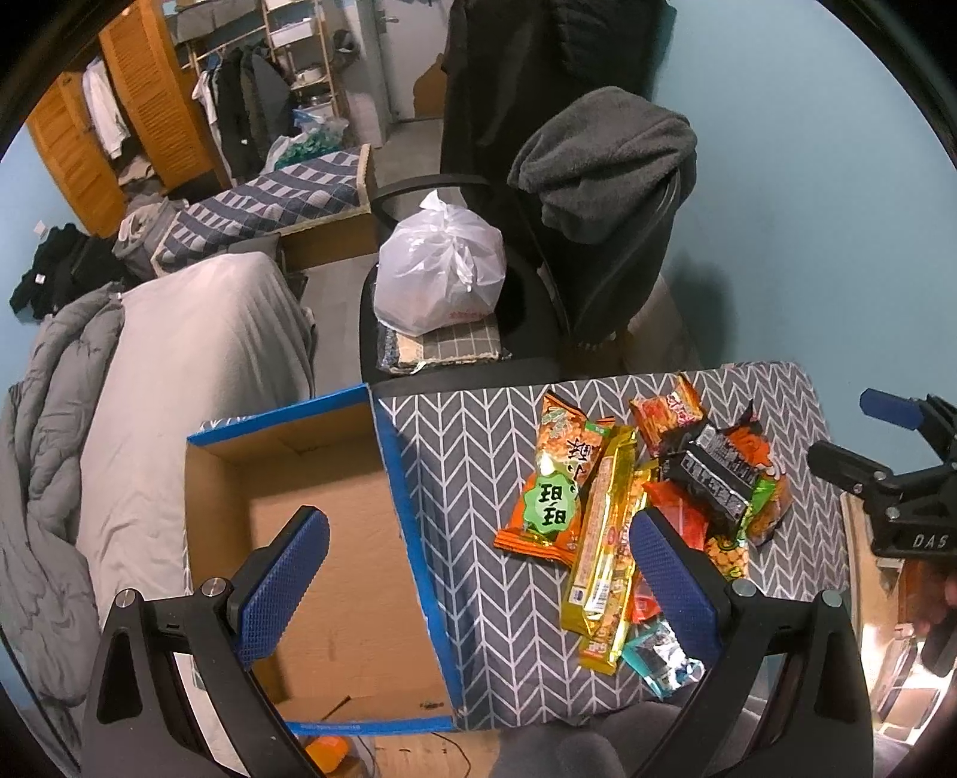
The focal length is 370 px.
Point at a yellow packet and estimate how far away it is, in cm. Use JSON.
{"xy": [590, 582], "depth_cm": 30.4}
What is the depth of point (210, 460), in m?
0.329
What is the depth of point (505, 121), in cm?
73.3
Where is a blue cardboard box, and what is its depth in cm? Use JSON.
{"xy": [363, 660], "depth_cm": 30.5}
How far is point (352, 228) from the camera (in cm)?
136.0
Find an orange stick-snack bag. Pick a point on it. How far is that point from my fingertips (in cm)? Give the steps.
Where the fingertips would meet: pixel (475, 498), depth ≈ 13.1 cm
Orange stick-snack bag: pixel (543, 528), depth ≈ 33.8 cm
Ahead = object depth − fingertip depth = 33.8 − 13.1 = 20.7 cm
Right of the fingertips ≈ 6.5 cm
Down from the fingertips ≈ 8.7 cm
Straight-line distance = √(ahead² + right² + down²) = √(20.7² + 6.5² + 8.7²) = 23.4 cm
